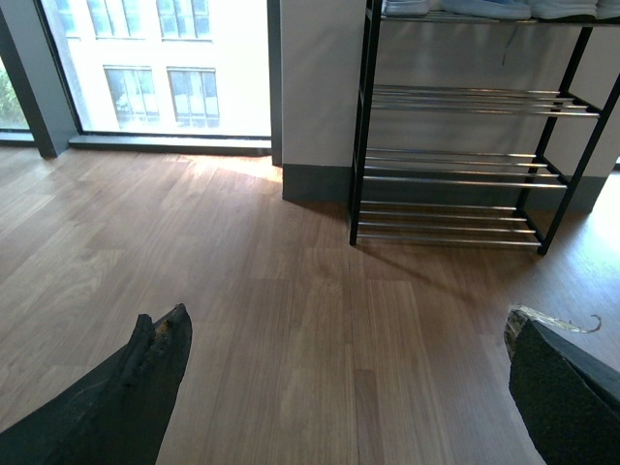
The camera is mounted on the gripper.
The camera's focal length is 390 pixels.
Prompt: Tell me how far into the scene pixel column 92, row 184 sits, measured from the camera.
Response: The camera is separated from pixel column 92, row 184 by 1294 mm.

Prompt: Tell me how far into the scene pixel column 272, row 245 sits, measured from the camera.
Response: The camera is separated from pixel column 272, row 245 by 1019 mm.

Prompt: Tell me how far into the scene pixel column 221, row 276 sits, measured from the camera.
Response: The camera is separated from pixel column 221, row 276 by 908 mm.

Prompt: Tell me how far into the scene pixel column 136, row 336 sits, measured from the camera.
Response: The camera is separated from pixel column 136, row 336 by 82 mm.

